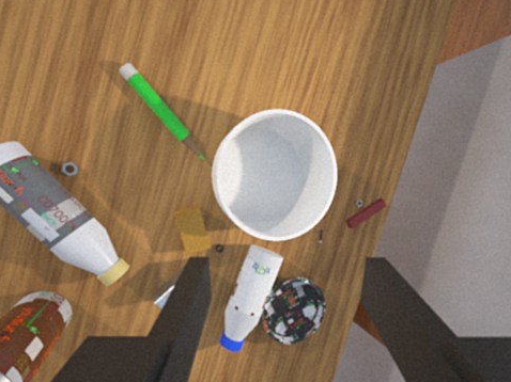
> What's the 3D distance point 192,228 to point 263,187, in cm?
10.6
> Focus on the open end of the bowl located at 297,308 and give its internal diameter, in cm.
8.7
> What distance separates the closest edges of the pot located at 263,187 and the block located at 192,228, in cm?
2.2
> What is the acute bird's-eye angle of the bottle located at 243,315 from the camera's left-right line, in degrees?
67
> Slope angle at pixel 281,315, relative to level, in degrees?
0
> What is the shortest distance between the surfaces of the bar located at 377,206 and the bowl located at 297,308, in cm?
10.0
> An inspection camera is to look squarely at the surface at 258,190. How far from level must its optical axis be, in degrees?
90
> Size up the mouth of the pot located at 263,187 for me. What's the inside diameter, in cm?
13.3
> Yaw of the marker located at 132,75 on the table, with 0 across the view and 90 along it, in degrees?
50
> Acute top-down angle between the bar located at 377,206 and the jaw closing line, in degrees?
28
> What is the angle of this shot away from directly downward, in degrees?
18
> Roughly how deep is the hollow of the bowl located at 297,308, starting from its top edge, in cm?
2.0
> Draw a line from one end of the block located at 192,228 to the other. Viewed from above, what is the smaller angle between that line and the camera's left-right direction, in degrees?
77
